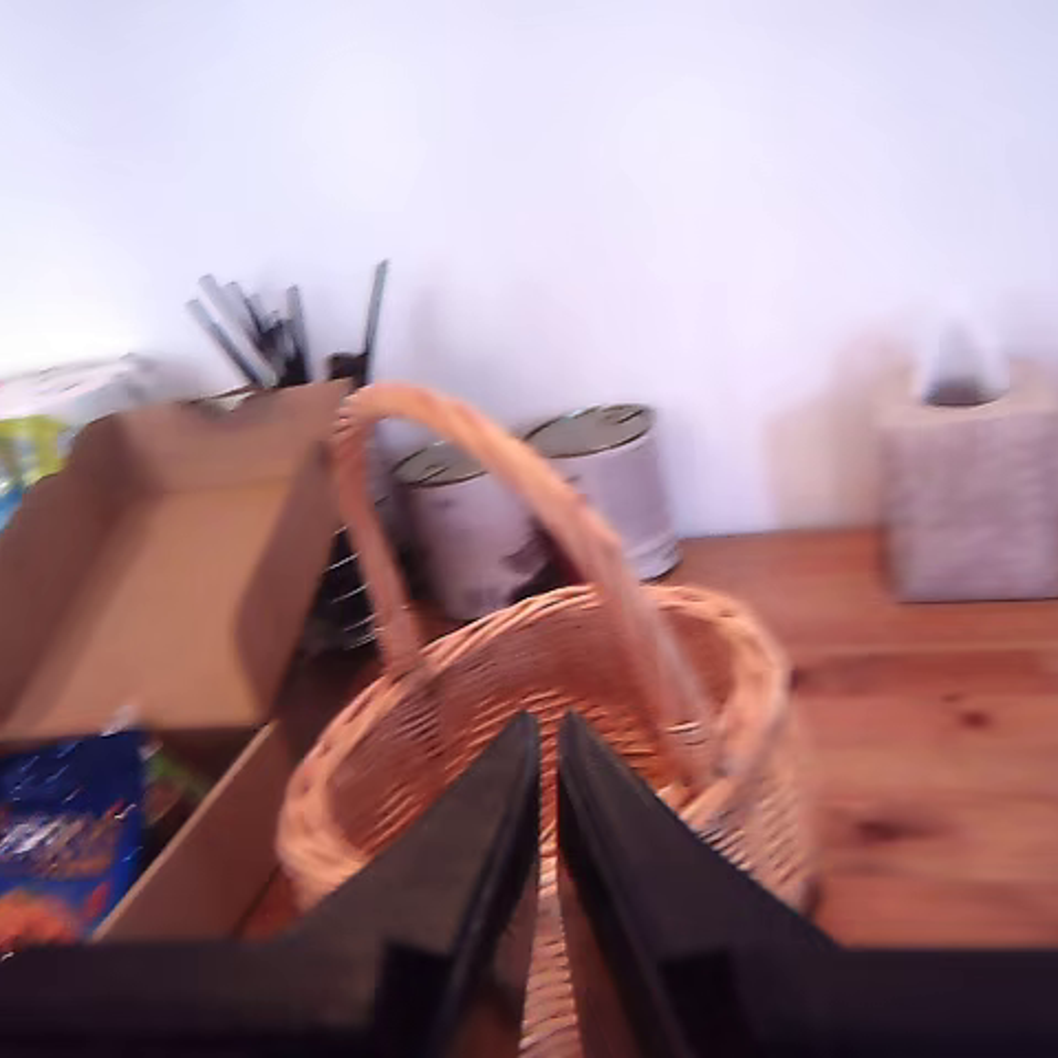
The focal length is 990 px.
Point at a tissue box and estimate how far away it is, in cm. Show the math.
Pixel: (970, 483)
Edges: (967, 331), (974, 600)
Size in pixels = √((974 − 967)² + (600 − 331)²) = 269 px
Real size ≈ 16.7 cm
Distance = focal length × real size / size in pixels = 990 × 16.7 / 269 = 61.5 cm
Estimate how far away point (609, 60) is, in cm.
66.8
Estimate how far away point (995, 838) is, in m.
0.447
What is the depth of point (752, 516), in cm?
79.2
